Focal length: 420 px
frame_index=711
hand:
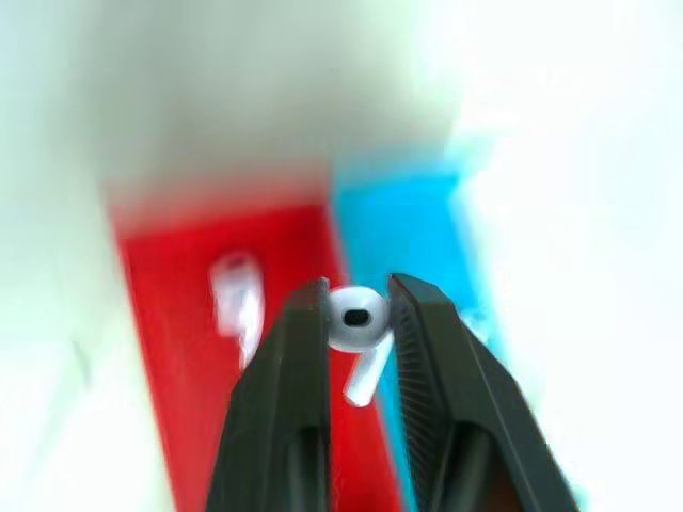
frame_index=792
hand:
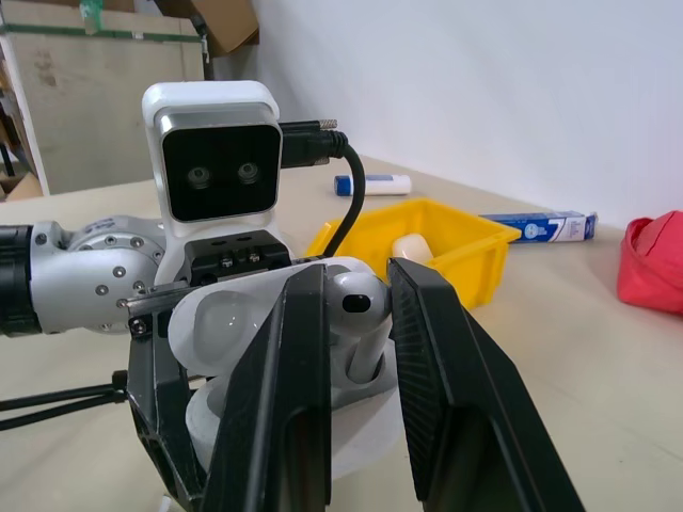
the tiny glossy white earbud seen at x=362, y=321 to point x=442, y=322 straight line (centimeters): 2.7
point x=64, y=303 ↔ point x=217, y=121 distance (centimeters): 14.4
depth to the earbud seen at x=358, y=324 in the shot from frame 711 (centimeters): 9.9
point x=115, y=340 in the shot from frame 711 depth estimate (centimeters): 18.1
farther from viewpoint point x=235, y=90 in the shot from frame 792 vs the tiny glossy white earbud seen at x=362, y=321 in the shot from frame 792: point x=235, y=90 in the shot from frame 792
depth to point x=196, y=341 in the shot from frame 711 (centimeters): 18.0
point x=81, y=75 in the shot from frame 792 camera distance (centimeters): 102.4
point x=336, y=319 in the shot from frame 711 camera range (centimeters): 9.7
